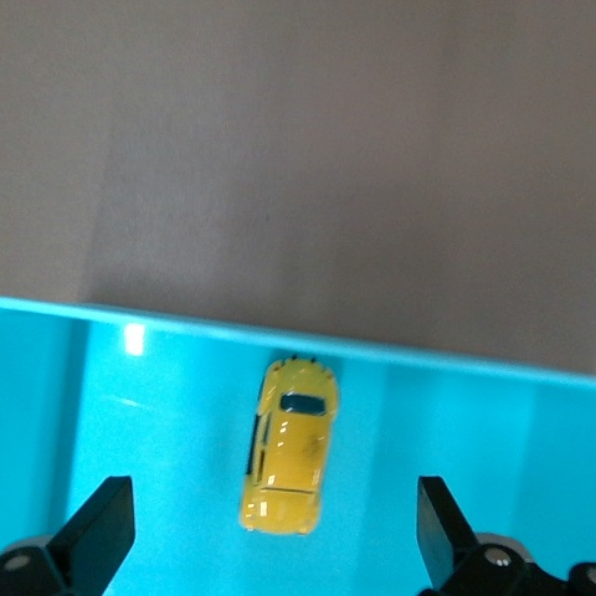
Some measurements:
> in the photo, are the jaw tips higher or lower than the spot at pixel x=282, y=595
Higher.
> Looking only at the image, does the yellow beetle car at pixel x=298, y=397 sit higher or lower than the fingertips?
Higher.
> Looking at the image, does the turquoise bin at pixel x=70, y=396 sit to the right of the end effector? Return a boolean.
False
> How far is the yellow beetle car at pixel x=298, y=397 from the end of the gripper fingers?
About 0.092 m.
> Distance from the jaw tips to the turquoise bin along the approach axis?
About 0.113 m.
